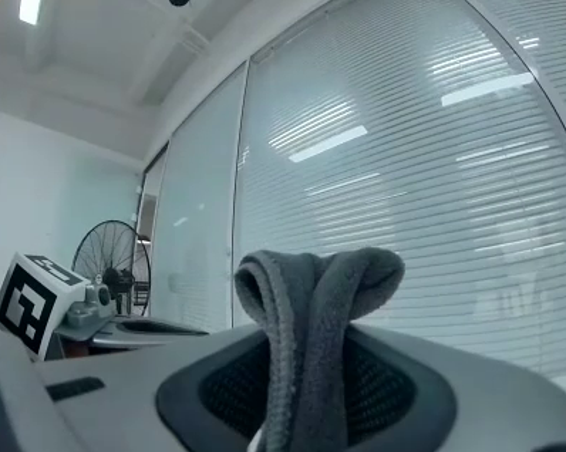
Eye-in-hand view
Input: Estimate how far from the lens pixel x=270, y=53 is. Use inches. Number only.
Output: 38.3
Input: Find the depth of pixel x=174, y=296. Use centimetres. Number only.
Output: 118.8
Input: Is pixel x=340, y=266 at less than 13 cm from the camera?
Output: yes
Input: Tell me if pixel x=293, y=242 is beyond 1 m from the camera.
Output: no
